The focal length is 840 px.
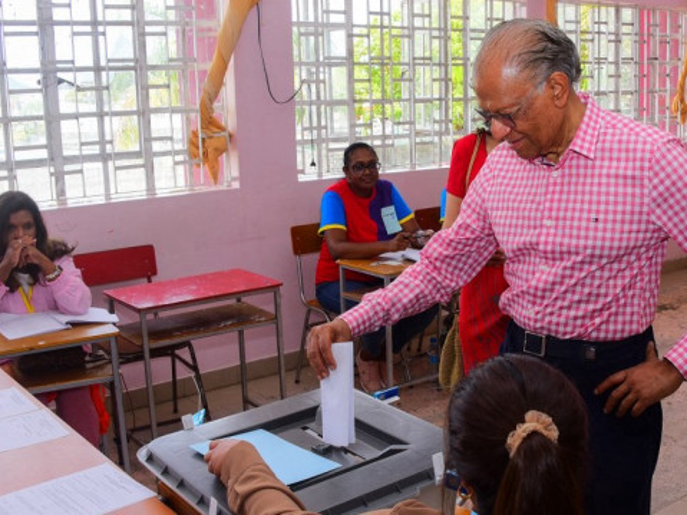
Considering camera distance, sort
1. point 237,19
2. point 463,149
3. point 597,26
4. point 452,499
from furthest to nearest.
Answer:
point 597,26 > point 237,19 > point 463,149 > point 452,499

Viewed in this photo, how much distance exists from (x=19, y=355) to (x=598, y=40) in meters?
5.36

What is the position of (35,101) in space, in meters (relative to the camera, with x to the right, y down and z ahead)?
(-1.51, -0.77, 4.18)

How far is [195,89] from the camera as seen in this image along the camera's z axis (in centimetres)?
474

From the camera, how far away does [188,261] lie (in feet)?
15.3

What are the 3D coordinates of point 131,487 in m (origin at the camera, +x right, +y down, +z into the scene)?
(-0.41, 0.44, 1.64)

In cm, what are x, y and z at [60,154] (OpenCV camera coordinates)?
(-142, -52, 429)

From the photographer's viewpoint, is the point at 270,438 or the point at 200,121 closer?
the point at 270,438

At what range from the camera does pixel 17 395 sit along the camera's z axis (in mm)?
2165

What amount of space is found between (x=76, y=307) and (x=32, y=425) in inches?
63.7

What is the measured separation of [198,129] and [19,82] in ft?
3.15

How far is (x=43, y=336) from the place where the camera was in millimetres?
3230

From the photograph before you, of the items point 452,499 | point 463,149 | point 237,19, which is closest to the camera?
point 452,499

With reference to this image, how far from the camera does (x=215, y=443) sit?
1520 millimetres

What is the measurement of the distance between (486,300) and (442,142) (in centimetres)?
333

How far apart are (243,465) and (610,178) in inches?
36.1

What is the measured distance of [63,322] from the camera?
3362 millimetres

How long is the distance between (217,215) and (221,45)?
0.93m

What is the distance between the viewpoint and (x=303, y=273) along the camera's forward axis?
514cm

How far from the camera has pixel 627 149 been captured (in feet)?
5.53

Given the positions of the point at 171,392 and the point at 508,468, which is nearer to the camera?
the point at 508,468

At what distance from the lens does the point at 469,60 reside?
584 centimetres

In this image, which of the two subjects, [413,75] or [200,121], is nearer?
[200,121]
